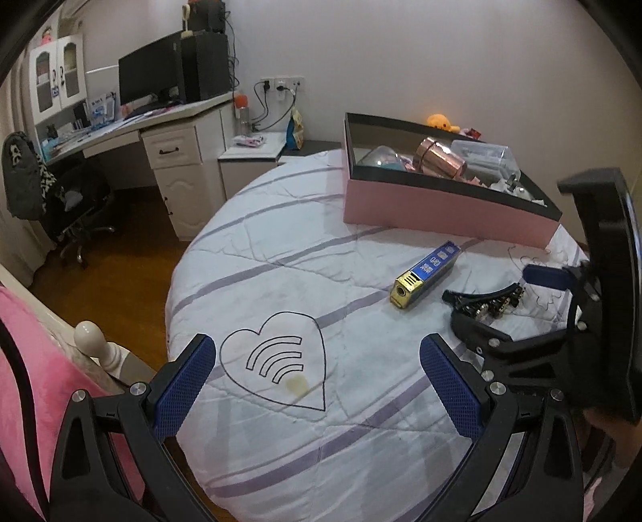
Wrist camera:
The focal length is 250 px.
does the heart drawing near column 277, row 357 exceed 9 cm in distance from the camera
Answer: yes
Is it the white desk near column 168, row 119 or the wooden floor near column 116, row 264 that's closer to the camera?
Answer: white desk
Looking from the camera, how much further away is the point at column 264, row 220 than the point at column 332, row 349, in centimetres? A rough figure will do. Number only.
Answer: 8
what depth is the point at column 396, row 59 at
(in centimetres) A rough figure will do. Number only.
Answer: 88
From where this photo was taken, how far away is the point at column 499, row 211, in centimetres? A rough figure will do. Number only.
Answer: 19
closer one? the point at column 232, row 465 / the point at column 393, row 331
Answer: point at column 232, row 465
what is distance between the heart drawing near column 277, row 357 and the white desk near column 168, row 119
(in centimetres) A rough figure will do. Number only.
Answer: 105
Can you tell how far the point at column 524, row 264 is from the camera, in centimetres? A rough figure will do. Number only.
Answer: 19
